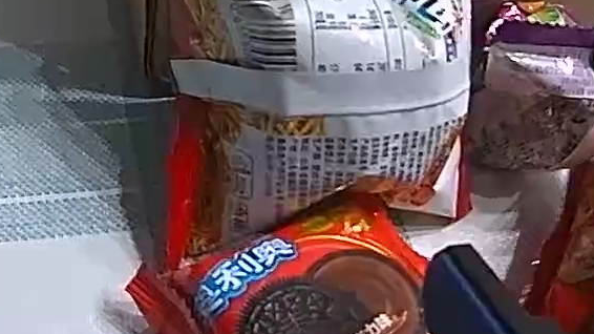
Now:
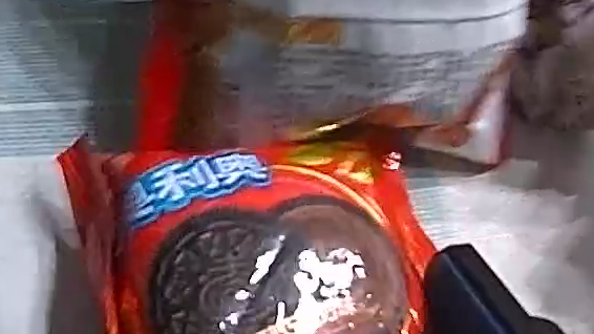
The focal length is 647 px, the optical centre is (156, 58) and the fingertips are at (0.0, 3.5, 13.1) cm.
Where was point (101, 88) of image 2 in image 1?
[131, 177]
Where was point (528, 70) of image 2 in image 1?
[480, 121]
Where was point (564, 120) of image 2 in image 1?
[513, 164]
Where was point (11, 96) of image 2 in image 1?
[56, 187]
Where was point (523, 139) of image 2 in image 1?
[481, 184]
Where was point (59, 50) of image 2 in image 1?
[92, 147]
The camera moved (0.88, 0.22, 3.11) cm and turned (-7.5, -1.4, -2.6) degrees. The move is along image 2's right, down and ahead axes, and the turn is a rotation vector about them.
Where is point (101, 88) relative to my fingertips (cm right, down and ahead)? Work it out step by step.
In image 1: (131, 177)
Lens distortion: small
Without the rotation = (131, 177) rotated by (7.5, 1.4, 2.6) degrees = (144, 90)
Shift in x = 144 - 101 = 43 px
Pixels from centre = 144 - 156 = -12 px
Depth = (focal length × move right - pixels from centre × move ahead) / shift = (647 × 0.88 - (-12) × 3.11) / 43 = (569.36 - (-37.32)) / 43 = 606.68 / 43 = 14.1 cm
Right of the camera = (x - centre x) × depth / focal length = (101 - 156) × 14.1 / 647 = -1.2 cm
Down from the camera = (y - centre y) × depth / focal length = (88 - 58) × 14.1 / 647 = 0.7 cm
From the fingertips = (right, down, depth) - fingertips = (-1.2, 0.7, 14.1) - (0.0, 3.5, 13.1) = (-1.2, -2.8, 1.0) cm
Is that point where the fingertips would close? no
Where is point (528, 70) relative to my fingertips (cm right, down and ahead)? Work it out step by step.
In image 1: (480, 121)
Lens distortion: too large to triangulate
Estimated depth ≈ 13.7 cm
Right of the camera ≈ 8.9 cm
Down from the camera ≈ 0.3 cm
From the fingertips = (right, down, depth) - fingertips = (8.9, 0.3, 13.7) - (0.0, 3.5, 13.1) = (8.9, -3.2, 0.6) cm
Is that point where the fingertips would close? no
